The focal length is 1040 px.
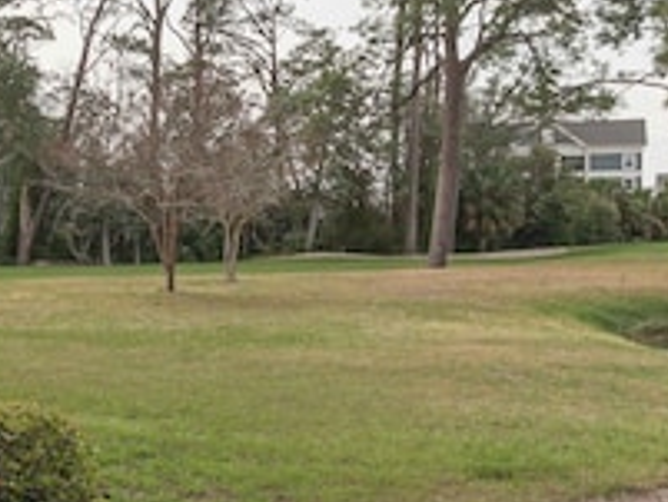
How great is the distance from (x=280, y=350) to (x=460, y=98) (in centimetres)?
1587

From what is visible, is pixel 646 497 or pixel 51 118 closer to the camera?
pixel 646 497

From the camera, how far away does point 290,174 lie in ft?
87.9

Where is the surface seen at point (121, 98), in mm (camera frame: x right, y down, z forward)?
(-6097, -4334, 29116)

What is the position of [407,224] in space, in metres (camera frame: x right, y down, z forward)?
(2.15, -0.83, 34.23)

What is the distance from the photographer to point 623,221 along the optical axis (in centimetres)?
3734

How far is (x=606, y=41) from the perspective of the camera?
26671 millimetres

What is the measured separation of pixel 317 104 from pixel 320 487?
23864 millimetres

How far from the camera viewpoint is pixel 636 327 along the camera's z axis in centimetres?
1631

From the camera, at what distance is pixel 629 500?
4974mm

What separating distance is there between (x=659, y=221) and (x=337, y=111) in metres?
13.1

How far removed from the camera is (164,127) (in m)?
18.0

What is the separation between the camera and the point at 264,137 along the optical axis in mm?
19452

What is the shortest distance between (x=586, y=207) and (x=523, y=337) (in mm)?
24599

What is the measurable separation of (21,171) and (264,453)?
26187mm

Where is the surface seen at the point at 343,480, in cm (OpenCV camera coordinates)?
(3, 116, 531)

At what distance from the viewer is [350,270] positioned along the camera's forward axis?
25018 mm

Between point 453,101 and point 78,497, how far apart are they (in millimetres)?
22969

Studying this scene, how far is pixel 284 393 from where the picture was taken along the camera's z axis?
8.19m
